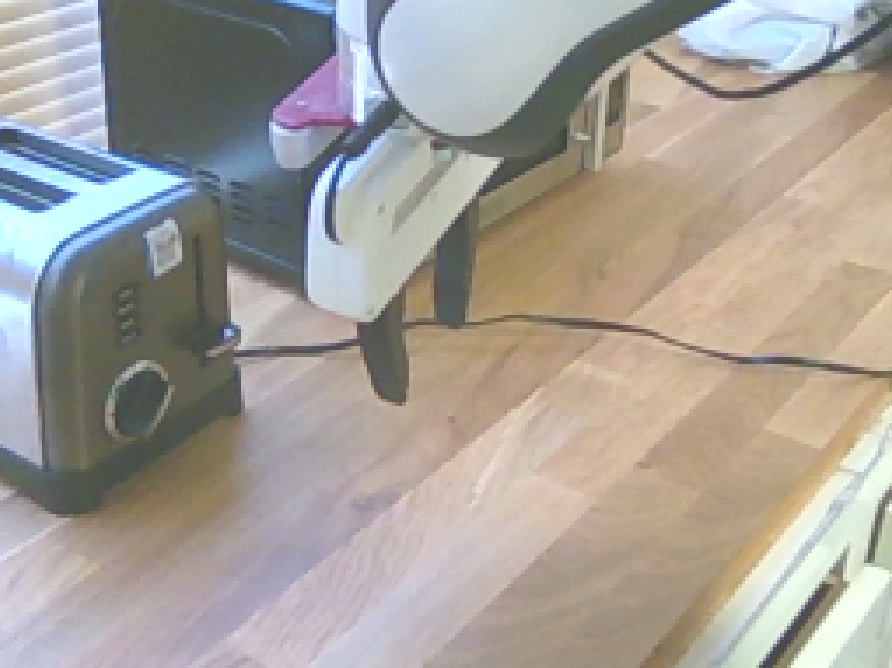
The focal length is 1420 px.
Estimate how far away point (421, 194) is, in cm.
72.6
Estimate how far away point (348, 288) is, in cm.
69.1
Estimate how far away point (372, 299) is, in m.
0.700
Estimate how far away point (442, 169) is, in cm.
74.4
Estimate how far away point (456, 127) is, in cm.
56.0
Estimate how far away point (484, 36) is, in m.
0.533
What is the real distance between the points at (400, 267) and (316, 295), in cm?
4.8
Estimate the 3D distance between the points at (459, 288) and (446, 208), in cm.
9.0
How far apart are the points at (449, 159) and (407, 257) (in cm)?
6.2
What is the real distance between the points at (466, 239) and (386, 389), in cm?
9.9
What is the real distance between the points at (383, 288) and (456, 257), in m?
0.124
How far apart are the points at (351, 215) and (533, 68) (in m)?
0.162
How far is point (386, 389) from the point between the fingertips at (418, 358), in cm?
4.0
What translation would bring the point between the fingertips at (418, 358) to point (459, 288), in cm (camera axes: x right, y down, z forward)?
2.5, -4.1, -0.2
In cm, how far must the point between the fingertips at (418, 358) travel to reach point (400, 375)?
4.9
